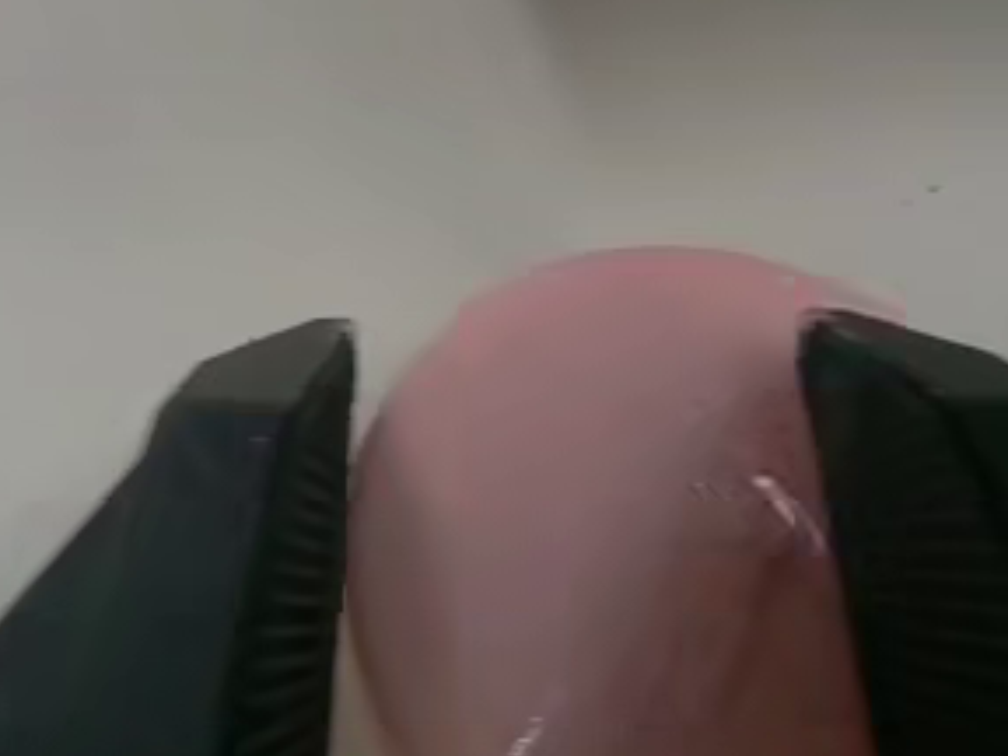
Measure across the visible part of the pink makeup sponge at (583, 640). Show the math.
True size ≈ 3.0 cm
Opposite edges: (360, 664), (840, 613)
Apparent size = √((840 − 360)² + (664 − 613)²) = 483 px
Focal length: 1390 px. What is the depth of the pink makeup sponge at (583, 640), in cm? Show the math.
Depth = focal length × true size / apparent size = 1390 × 3.0 / 483 = 8.6 cm
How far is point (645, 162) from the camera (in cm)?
14.0
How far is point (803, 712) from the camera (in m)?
0.082
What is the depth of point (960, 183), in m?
0.138
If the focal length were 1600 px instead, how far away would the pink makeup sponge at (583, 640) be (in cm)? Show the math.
Depth = focal length × true size / apparent size = 1600 × 3.0 / 483 = 9.9 cm
